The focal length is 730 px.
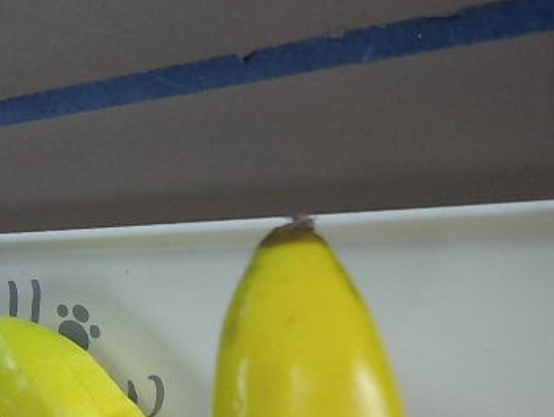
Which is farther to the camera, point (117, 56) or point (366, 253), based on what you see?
point (117, 56)

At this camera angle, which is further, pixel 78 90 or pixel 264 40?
pixel 78 90

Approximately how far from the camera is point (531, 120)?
0.653 feet

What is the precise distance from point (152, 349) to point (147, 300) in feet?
0.06

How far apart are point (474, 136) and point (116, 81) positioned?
0.408ft

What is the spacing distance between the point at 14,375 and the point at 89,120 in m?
0.09

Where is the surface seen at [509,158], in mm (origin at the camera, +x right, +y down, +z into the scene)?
(64, -14, 202)

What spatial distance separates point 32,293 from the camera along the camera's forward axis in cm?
28.2

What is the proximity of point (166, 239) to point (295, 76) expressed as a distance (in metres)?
0.07

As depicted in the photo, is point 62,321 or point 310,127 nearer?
point 310,127

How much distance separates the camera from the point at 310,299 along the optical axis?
13.6cm

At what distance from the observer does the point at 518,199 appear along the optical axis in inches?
7.97

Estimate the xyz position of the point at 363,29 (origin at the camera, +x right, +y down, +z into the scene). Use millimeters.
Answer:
(25, -52, 216)

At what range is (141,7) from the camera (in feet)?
0.81

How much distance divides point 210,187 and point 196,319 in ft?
0.15

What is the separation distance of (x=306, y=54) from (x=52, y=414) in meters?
0.14

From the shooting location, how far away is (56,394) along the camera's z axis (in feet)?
0.81

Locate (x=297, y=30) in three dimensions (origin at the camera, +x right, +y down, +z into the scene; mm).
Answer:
(6, -54, 225)

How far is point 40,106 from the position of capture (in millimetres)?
272

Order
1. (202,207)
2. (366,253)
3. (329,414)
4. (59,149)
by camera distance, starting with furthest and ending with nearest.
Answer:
(59,149)
(202,207)
(366,253)
(329,414)

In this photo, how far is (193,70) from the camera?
0.24m

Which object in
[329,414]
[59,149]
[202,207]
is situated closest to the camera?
[329,414]

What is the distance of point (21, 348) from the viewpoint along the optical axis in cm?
25.5
